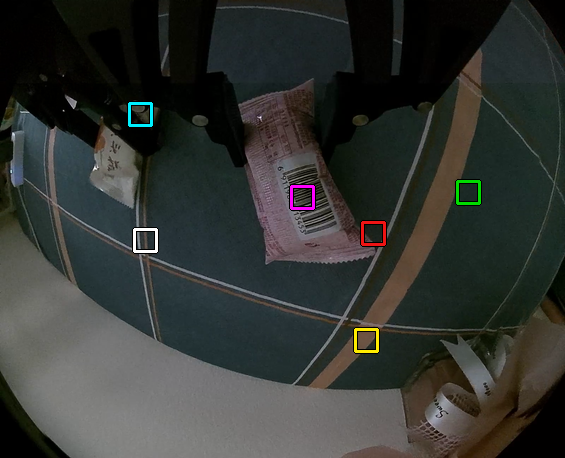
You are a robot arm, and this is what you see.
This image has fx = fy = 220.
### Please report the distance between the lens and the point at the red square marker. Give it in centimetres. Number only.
14.4

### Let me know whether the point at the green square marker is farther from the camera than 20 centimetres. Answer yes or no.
no

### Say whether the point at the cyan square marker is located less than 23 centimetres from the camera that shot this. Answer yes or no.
yes

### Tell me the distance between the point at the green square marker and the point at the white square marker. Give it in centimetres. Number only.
27.6

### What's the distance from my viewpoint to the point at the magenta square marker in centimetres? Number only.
10.0

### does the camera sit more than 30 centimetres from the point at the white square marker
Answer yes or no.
no

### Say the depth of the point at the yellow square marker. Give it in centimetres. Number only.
18.2

